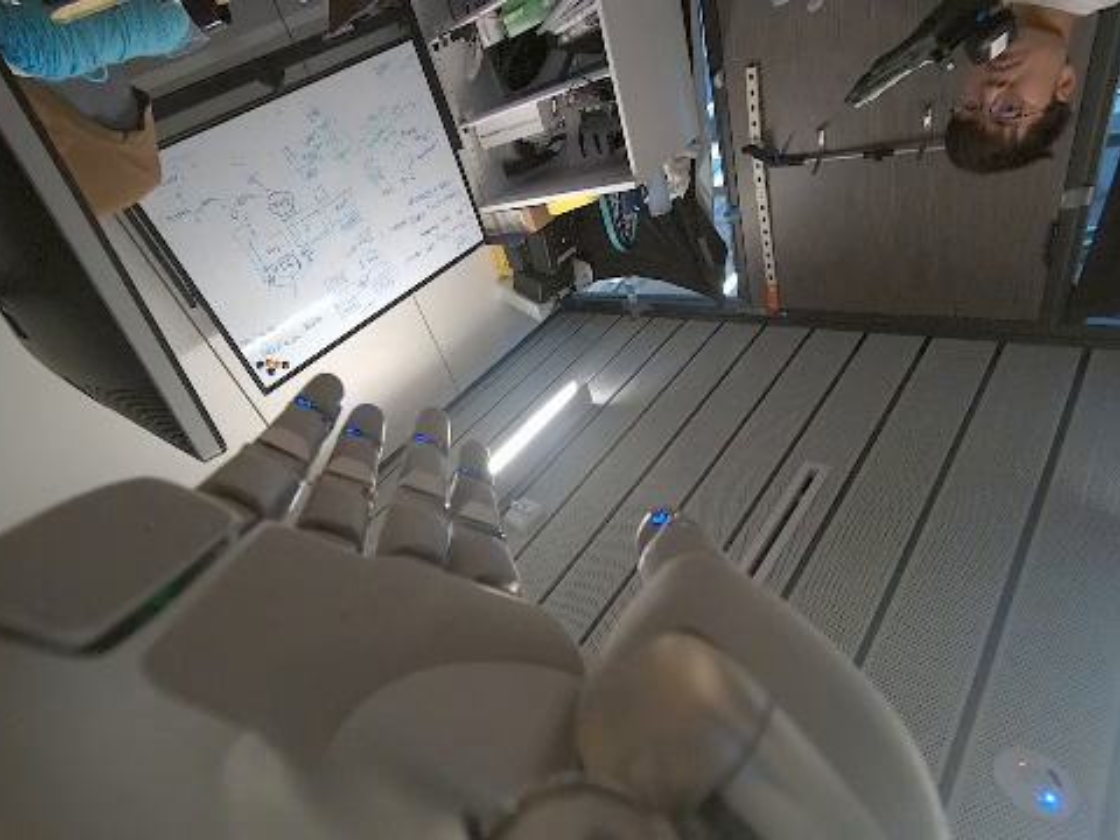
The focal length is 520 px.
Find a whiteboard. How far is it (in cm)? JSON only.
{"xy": [306, 187], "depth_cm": 181.9}
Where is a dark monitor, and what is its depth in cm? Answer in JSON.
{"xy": [64, 213], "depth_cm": 39.7}
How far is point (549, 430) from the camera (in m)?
2.14
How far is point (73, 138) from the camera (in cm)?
137.0
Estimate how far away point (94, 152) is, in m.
1.40
